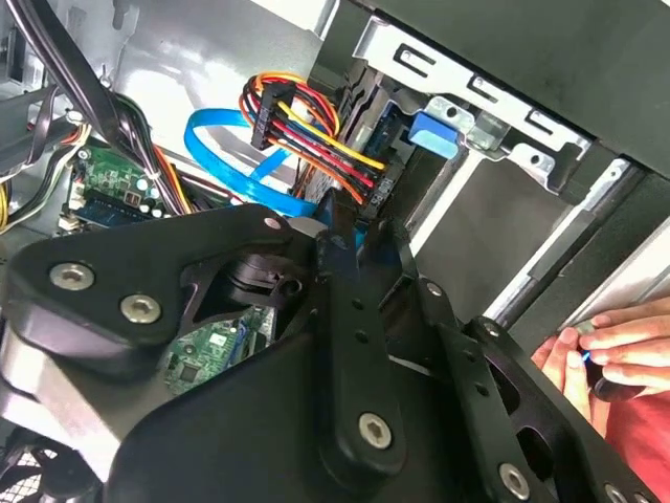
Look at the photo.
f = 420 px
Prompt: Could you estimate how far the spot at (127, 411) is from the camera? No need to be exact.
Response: 6 centimetres

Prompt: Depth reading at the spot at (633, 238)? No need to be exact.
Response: 15 centimetres

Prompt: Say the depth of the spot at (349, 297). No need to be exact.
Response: 9 centimetres

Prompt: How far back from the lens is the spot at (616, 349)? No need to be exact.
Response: 36 centimetres

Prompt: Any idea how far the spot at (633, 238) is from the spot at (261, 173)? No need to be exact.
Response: 18 centimetres

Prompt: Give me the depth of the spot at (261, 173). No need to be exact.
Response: 24 centimetres

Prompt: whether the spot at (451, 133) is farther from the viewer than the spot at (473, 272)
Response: no

